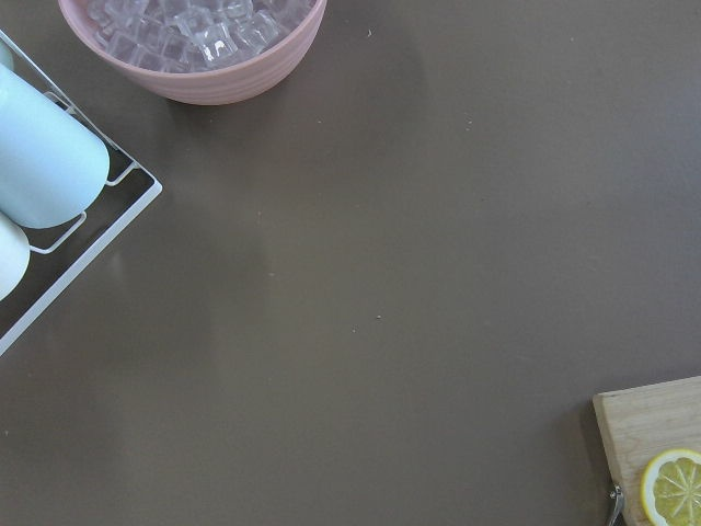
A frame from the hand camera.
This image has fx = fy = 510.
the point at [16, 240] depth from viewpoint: 31.6 centimeters
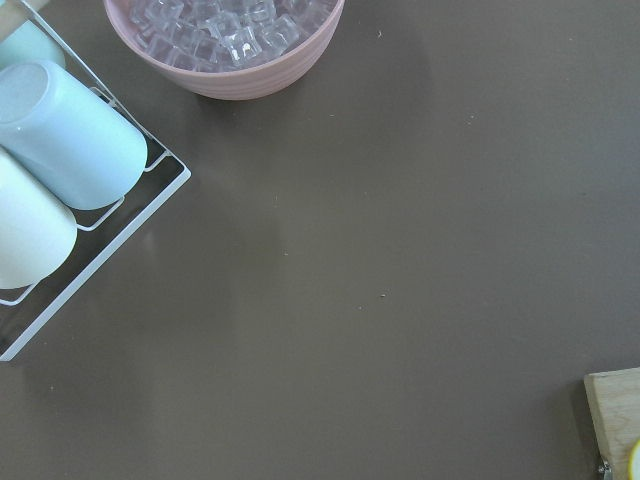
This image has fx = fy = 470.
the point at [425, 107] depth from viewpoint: 43.0 centimeters
